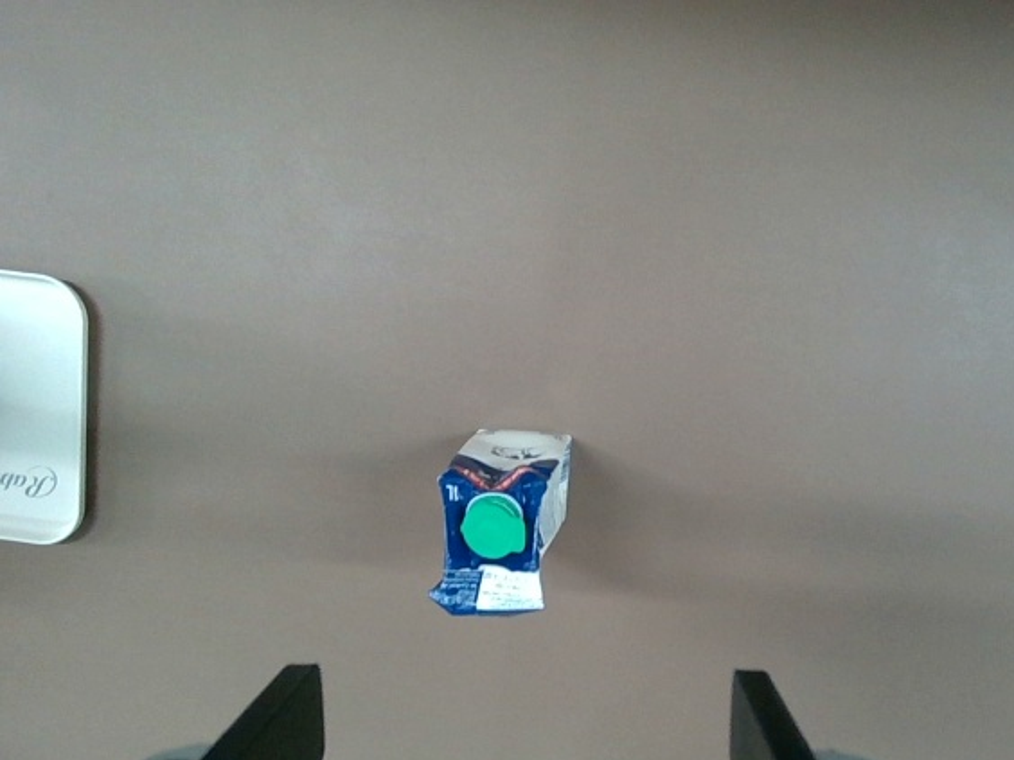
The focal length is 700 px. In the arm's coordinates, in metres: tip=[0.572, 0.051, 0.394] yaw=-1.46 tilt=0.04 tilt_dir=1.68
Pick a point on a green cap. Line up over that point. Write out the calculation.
Green cap: at (493, 529)
Where the gripper would land: (583, 450)
Offset right in the image ≈ -0.047 m
Offset up in the image ≈ -0.021 m
Image right, in the arm's axes = (cos(yaw), sin(yaw)) = (cos(-1.46), sin(-1.46)) = (0.111, -0.994)
Image up, in the arm's axes = (-sin(yaw), cos(yaw)) = (0.994, 0.111)
Move = offset right × image right + offset up × image up = -0.047 × (0.111, -0.994) + (-0.021) × (0.994, 0.111) = (-0.026, 0.044) m
Goal = tip + move = (0.572, 0.051) + (-0.026, 0.044) = (0.546, 0.095) m
Length of the move = √((-0.026)² + 0.044²) = 0.051 m
Already lined up (within 0.02 m)? 0.051 ≥ 0.02, so no
